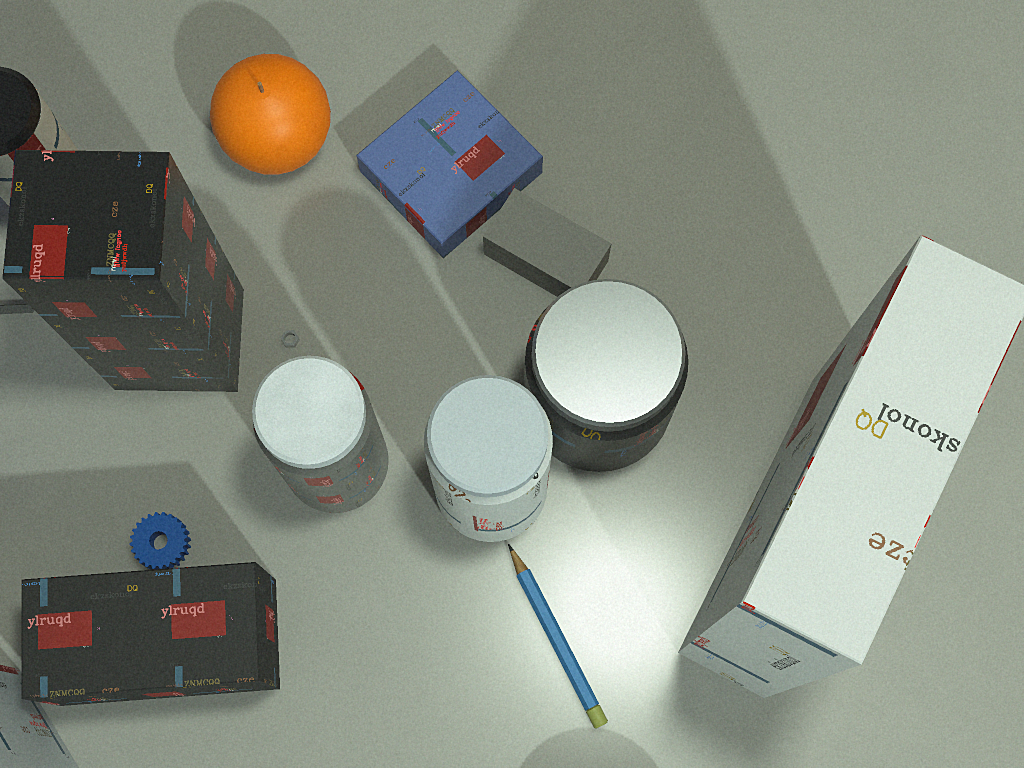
the box near (149, 634) camera depth = 0.843 metres
range to the jar near (489, 457) = 0.790 metres
range the pencil near (558, 642) to the box near (149, 634) = 0.231 metres
point (979, 761) / the jar near (489, 457) distance = 0.349 metres
